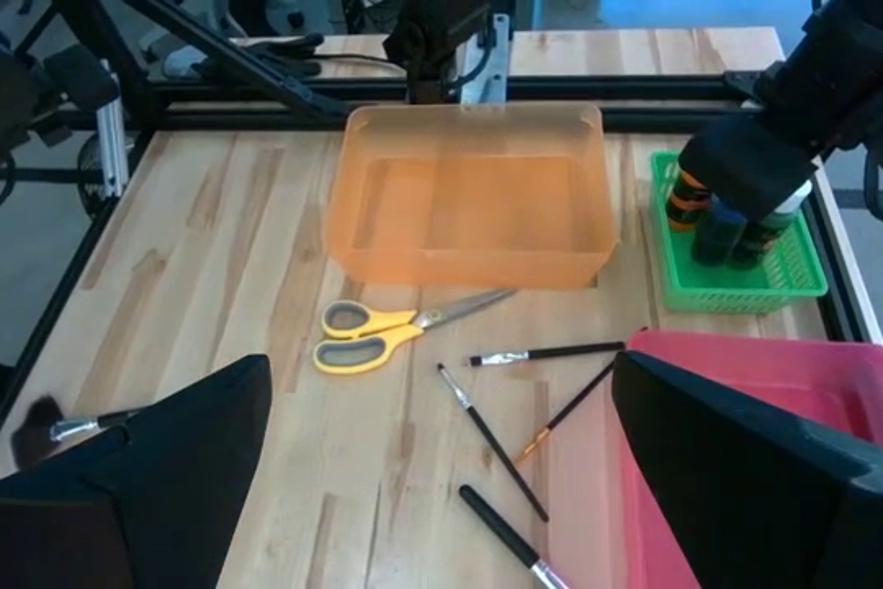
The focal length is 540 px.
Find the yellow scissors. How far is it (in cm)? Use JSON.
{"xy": [365, 332], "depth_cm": 49.1}
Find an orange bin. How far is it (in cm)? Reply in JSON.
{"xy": [470, 198], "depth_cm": 56.7}
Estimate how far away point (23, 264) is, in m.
1.733
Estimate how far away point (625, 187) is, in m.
0.552
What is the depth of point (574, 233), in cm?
52.9
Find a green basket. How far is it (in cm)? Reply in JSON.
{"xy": [731, 296], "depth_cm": 42.5}
